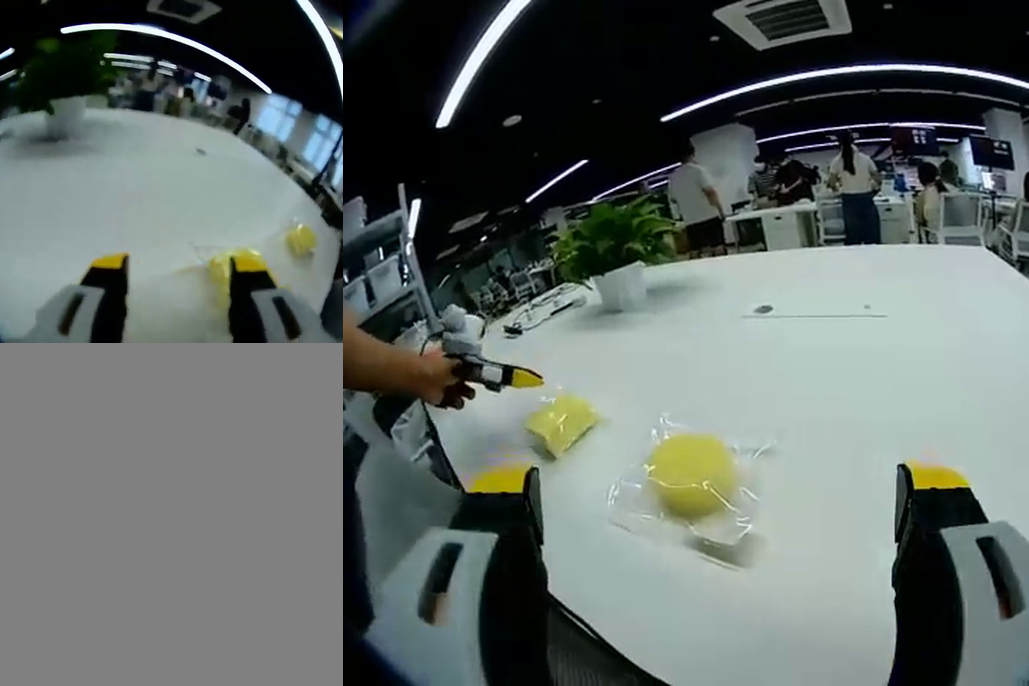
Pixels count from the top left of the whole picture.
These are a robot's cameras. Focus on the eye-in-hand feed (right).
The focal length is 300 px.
Has the round yellow silicone block located at <692, 474> got more than 56cm of space between it and the camera?
Answer: nope
Has the spot at pixel <826, 335> got more than 20cm of space between it and the camera?
Answer: yep
Has the squarer yellow block located at <561, 422> got more than 17cm of space between it and the camera?
Answer: yep
Has the spot at pixel <824, 127> got more than 200cm of space between it and the camera?
Answer: yep
Has the spot at pixel <844, 409> got more than 40cm of space between it and the camera?
Answer: nope
Has the spot at pixel <762, 553> got more than 10cm of space between it and the camera?
Answer: yep
Under 20cm from the camera, the spot at pixel <635, 474>?
Answer: nope
